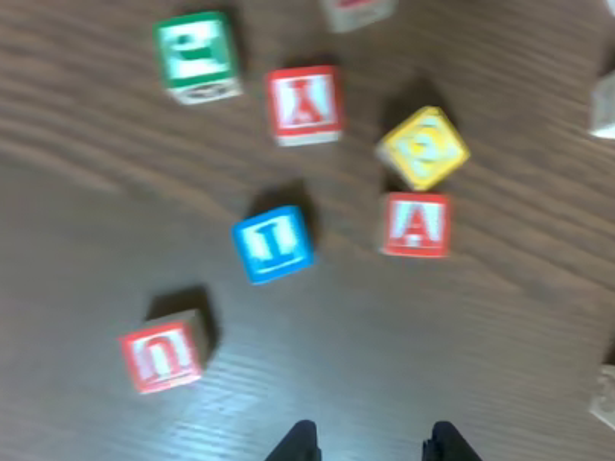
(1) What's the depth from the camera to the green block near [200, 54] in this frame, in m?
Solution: ~0.220 metres
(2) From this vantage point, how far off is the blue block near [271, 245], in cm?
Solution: ~23.3 centimetres
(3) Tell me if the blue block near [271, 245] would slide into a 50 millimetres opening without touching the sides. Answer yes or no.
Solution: yes
